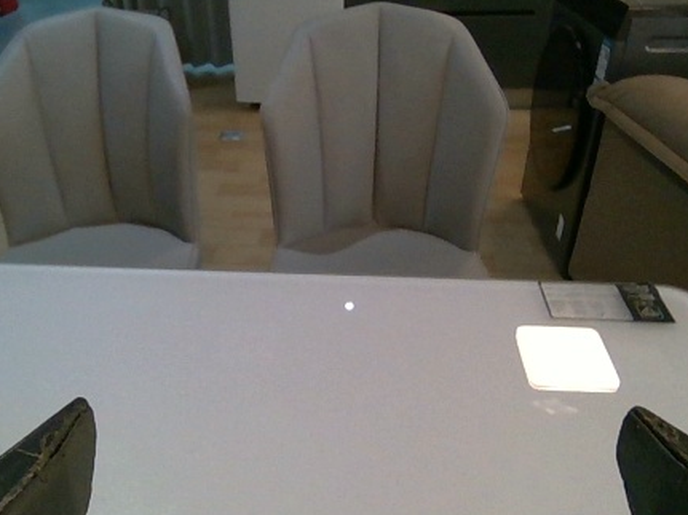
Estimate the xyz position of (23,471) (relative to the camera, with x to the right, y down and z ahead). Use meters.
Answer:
(-0.041, 0.027, 0.077)

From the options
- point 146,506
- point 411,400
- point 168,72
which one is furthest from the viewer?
point 168,72

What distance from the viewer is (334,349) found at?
67.8cm

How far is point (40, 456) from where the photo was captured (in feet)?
0.262

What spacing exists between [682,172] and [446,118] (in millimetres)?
512

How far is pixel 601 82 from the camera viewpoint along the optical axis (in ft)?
5.942

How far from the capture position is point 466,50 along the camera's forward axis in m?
1.202

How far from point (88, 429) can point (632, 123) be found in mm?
1702

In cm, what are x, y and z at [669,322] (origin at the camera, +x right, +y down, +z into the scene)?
(36.2, 7.4, 72.8)

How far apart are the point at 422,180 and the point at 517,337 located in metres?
0.711

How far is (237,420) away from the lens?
1.912 feet

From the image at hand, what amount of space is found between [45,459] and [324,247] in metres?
1.340

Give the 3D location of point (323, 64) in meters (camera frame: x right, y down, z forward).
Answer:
(-0.042, -0.370, 1.236)

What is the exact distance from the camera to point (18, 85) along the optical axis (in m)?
1.257

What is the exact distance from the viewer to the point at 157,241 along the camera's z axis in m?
1.440

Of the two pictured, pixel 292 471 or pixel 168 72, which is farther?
pixel 168 72

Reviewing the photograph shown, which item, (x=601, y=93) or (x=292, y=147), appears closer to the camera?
(x=292, y=147)

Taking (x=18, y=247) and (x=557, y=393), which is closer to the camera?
(x=557, y=393)

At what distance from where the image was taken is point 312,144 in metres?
1.313

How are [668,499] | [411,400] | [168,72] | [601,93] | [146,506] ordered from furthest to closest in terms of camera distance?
[601,93] → [168,72] → [411,400] → [146,506] → [668,499]

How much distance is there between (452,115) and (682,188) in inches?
21.68

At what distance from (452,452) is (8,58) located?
1.168m

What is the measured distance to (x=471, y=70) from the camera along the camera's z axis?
3.940 ft
